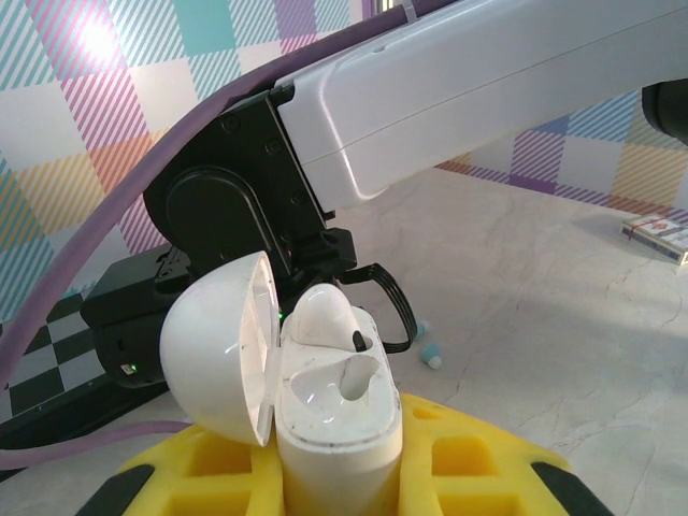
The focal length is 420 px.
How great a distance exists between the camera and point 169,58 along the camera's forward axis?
59.4 cm

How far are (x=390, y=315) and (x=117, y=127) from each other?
0.447 meters

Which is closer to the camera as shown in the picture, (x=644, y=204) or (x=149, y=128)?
(x=149, y=128)

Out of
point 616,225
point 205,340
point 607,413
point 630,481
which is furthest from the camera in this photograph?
point 616,225

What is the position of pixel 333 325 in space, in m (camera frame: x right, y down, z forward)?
(-0.001, 0.013, 0.083)

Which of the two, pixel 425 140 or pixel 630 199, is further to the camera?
pixel 630 199

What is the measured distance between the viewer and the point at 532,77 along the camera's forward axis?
156mm

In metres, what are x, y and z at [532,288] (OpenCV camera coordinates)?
(0.229, 0.034, 0.495)

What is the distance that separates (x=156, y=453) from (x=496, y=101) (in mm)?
158

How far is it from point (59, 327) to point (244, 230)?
1.288ft

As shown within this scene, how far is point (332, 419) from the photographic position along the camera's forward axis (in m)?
0.062

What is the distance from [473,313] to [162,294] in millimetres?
358

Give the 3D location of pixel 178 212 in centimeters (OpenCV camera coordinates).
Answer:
(-5.8, -1.7, 15.5)

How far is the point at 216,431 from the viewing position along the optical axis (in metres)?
0.064

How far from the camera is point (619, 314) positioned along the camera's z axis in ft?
1.459

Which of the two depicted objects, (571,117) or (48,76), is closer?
(48,76)

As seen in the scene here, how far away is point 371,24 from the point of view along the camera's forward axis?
0.536 feet

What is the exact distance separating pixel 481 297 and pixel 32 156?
570 mm

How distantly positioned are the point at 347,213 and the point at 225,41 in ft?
1.073

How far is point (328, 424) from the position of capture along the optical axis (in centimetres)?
6.2

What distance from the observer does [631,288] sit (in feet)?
1.572

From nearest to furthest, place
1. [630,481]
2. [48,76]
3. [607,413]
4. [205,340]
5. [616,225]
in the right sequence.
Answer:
[205,340]
[630,481]
[607,413]
[48,76]
[616,225]

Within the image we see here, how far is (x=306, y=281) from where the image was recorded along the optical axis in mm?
195
